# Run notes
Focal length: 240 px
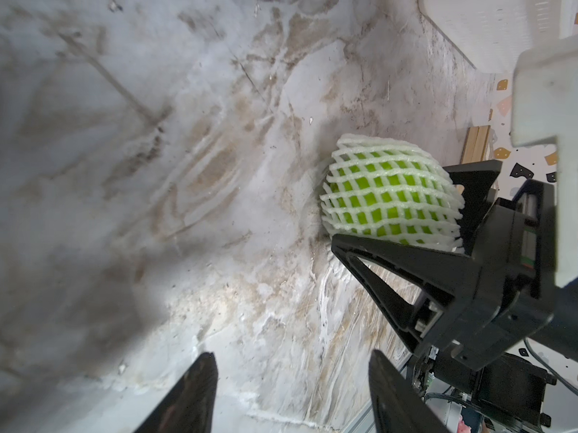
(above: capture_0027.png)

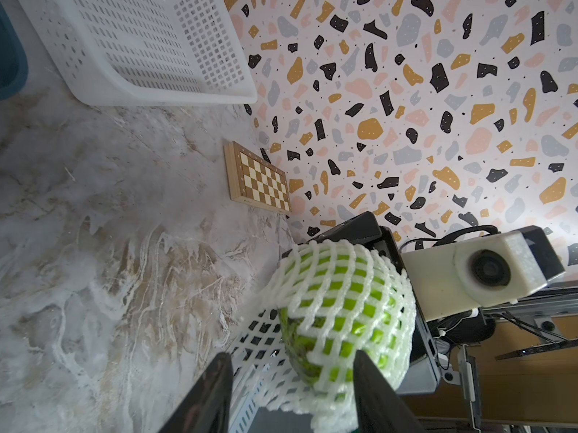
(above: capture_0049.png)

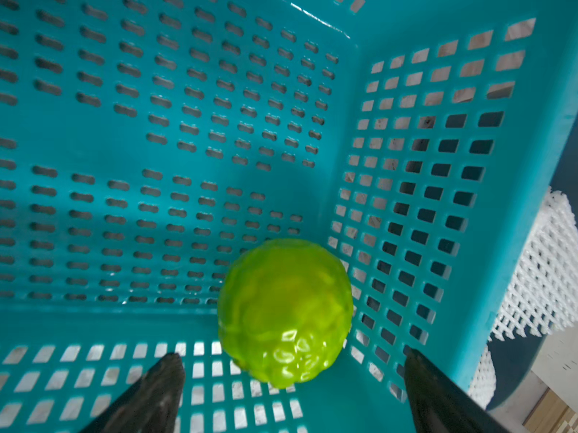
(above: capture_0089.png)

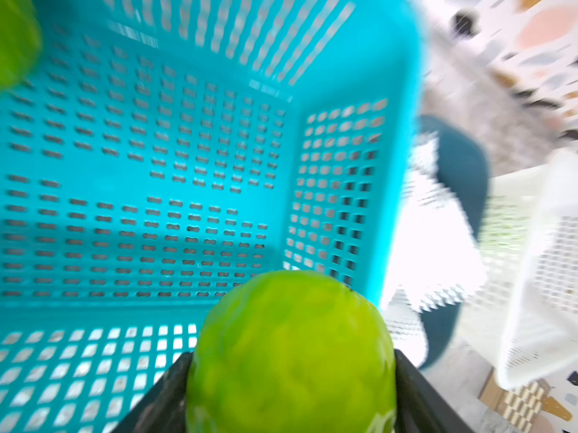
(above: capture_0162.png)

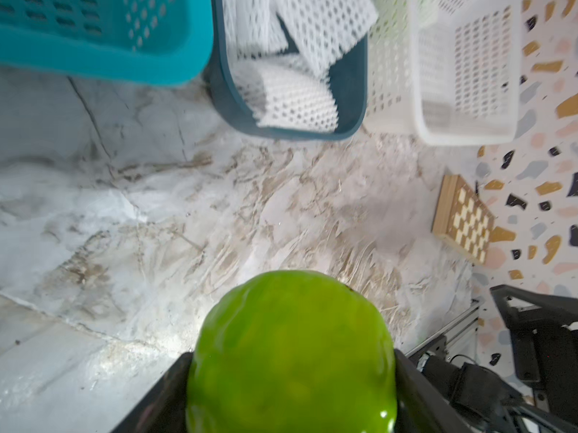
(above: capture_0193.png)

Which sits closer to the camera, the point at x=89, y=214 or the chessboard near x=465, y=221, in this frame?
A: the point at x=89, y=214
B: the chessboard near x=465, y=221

A

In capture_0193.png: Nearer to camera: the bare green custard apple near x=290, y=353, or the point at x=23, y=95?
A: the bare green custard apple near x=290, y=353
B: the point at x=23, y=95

A

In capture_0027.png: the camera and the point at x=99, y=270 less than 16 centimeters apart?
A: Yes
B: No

A

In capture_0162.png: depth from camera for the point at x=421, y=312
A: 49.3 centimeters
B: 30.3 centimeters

B

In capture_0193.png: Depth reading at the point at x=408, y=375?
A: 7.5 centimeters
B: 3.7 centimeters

A

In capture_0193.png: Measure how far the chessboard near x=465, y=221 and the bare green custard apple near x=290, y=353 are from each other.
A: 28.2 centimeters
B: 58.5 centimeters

B

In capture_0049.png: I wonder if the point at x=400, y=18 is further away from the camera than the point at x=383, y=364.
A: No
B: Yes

B

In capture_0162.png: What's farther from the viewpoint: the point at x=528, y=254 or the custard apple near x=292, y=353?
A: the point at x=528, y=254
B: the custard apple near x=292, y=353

A

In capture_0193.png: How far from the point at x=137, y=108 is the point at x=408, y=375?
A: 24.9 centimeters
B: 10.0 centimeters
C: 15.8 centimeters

A

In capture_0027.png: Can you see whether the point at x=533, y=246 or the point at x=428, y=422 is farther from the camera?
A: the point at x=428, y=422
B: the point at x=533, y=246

B

